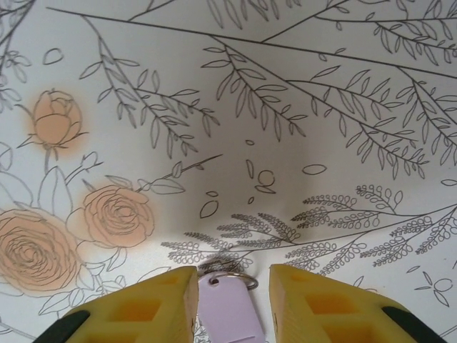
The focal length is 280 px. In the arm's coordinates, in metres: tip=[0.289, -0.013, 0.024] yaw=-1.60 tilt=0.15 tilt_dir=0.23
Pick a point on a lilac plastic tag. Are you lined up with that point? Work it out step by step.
Lilac plastic tag: pixel (230, 314)
Where the gripper would land: (234, 252)
Error right in the picture ≈ -0.002 m
Error up in the picture ≈ -0.029 m
Picture right, in the arm's axes = (cos(yaw), sin(yaw)) = (cos(-1.60), sin(-1.60)) = (-0.029, -1.000)
Picture up, in the arm's axes = (-sin(yaw), cos(yaw)) = (1.000, -0.029)
Move = error right × picture right + error up × picture up = -0.002 × (-0.029, -1.000) + (-0.029) × (1.000, -0.029) = (-0.029, 0.003) m
Goal = tip + move = (0.289, -0.013) + (-0.029, 0.003) = (0.260, -0.010) m
Distance to move = √((-0.029)² + 0.003²) = 0.029 m
Lined up (within 0.02 m)? 0.029 ≥ 0.02, so no
